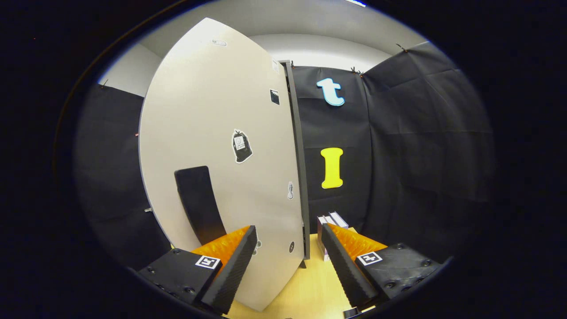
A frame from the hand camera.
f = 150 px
Question: Point <380, 235> and point <341, 202>: distance? (in cm) A rough figure will do. Digits only.
Answer: 48

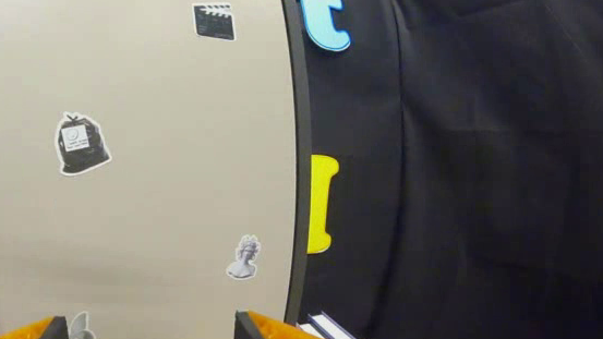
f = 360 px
Question: Point <115, 47> and point <435, 62>: distance? (in cm) A rough figure will do. Digits only.
Answer: 97

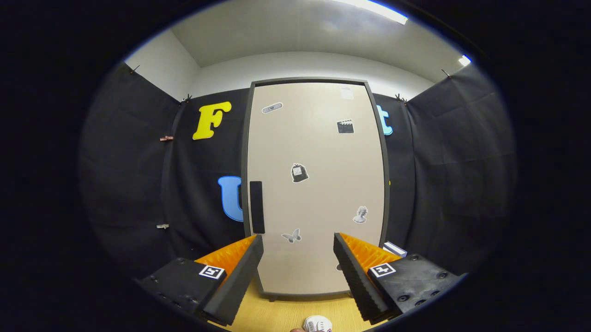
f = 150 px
Question: Point <362, 104> and the shoe cabinet at <316, 185>: distance? (in cm) A rough figure will do. Digits only.
Answer: 29

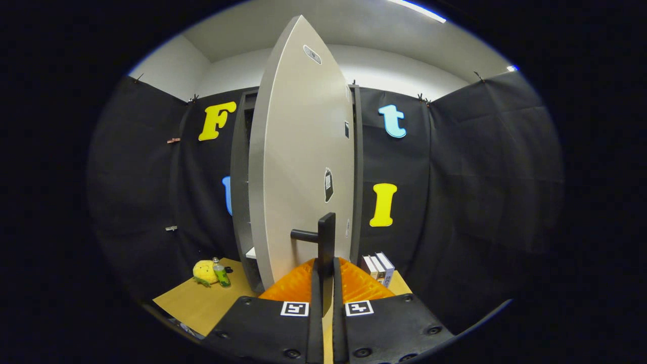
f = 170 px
Question: The white shelf at <250, 253> and the grey shoe cabinet at <239, 202>: distance? (in cm) A rough figure will do. Digits only.
Answer: 20

